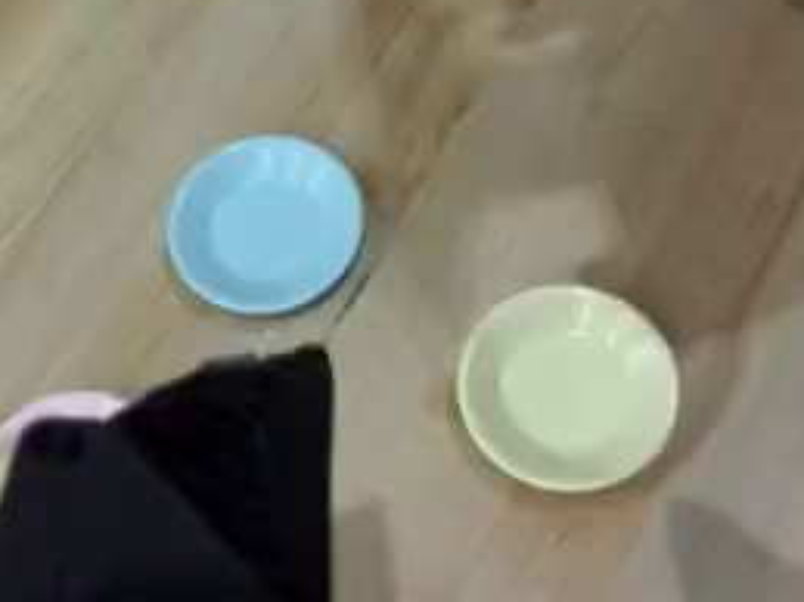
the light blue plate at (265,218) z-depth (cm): 46.1
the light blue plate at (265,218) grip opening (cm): 7.8
